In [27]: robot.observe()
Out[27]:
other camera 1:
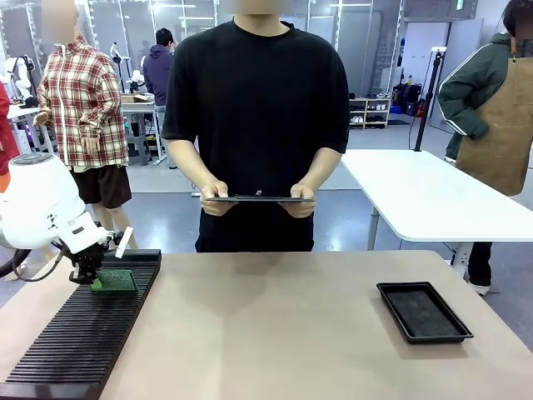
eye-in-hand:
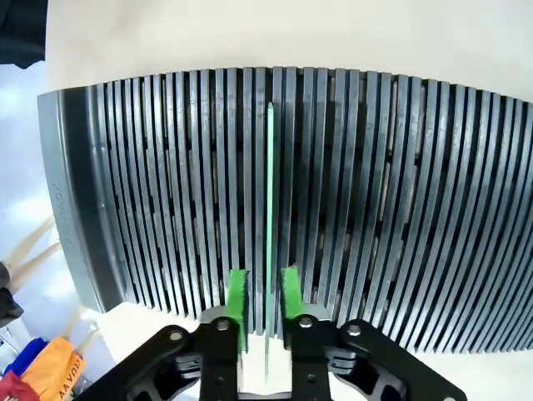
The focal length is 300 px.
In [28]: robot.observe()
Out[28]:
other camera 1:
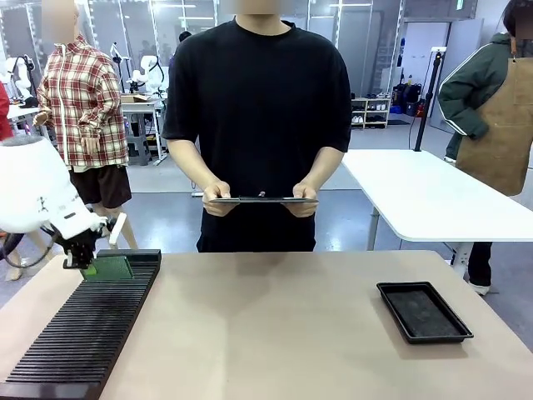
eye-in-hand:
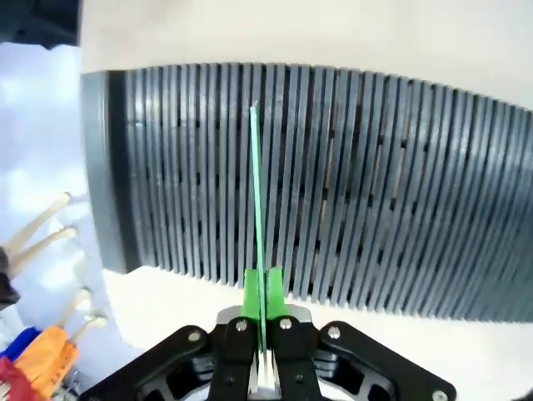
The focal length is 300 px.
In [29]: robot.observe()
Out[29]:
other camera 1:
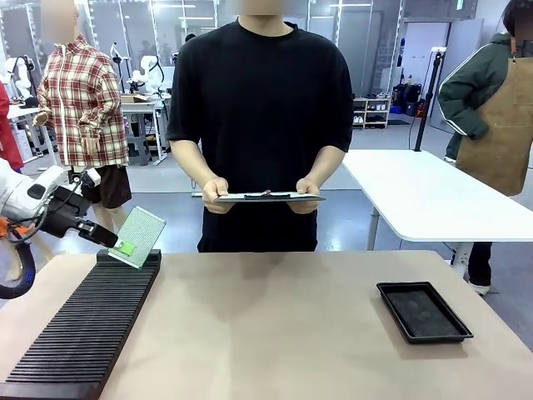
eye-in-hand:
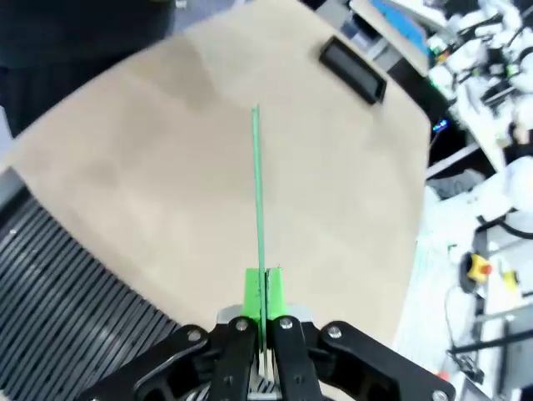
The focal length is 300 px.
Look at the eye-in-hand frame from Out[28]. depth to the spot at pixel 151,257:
26.2 cm.
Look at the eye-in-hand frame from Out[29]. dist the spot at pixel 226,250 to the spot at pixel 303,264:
11.1 cm.
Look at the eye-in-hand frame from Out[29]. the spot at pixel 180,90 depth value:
41.3 cm.
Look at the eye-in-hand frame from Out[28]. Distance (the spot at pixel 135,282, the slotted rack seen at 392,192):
27.9 cm.
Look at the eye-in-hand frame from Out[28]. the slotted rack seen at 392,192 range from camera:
19.3 cm.
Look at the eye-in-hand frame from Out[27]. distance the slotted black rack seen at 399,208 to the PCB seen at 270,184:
7.2 cm.
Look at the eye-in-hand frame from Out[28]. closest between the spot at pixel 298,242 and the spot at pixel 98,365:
The spot at pixel 298,242.
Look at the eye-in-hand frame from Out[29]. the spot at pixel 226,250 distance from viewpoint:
35.3 cm.
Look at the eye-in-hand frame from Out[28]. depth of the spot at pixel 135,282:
31.3 cm.
